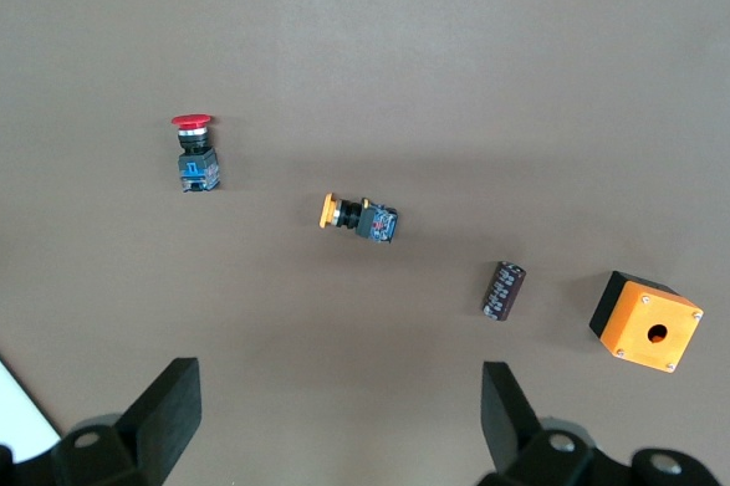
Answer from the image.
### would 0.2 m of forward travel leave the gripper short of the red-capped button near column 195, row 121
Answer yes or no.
yes

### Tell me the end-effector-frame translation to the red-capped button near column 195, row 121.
left 0.17 m, up 0.10 m and forward 0.34 m

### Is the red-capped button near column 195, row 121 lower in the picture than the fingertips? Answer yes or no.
no

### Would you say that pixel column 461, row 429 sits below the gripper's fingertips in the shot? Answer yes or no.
yes

